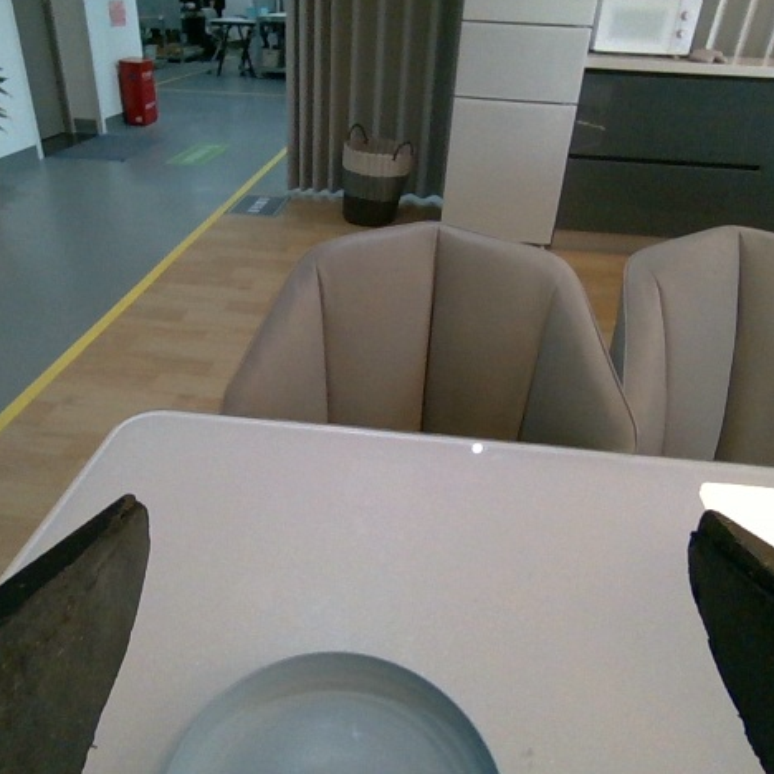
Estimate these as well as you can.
How would you describe where the plate at (323, 725) is, relative to the fingers, on all three gripper axes? Reply in plain English.
Roughly 0.030 m to the left, 0.337 m down and 0.184 m forward.
